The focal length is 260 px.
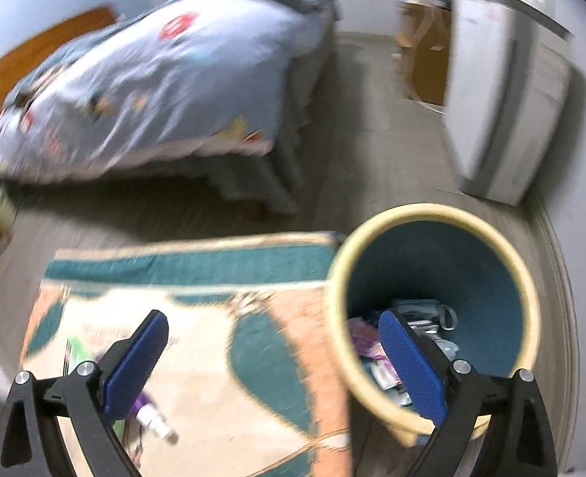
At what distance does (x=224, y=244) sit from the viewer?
0.32m

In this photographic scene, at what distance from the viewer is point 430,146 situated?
2.641 ft

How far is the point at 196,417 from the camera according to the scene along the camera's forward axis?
0.663 ft

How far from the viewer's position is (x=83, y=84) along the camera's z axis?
0.42 meters

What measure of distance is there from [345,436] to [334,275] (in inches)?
6.16

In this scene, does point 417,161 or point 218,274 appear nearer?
point 218,274

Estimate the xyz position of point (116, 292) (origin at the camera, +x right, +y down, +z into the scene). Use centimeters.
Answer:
(-24.1, 7.4, 29.8)

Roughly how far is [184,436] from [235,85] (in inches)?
16.58

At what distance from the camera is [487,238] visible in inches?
10.41

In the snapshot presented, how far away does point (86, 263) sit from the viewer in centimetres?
32.1

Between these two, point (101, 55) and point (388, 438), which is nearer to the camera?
point (388, 438)

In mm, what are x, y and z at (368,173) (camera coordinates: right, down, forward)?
(224, -190, 733)

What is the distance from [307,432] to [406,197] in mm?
626

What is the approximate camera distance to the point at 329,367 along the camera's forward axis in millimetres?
223

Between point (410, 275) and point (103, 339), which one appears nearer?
point (103, 339)

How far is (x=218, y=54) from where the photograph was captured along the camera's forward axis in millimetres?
291

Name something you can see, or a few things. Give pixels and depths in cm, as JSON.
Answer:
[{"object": "teal bin", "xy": [435, 320], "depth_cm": 38.6}]

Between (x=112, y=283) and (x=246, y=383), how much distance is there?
23.8cm
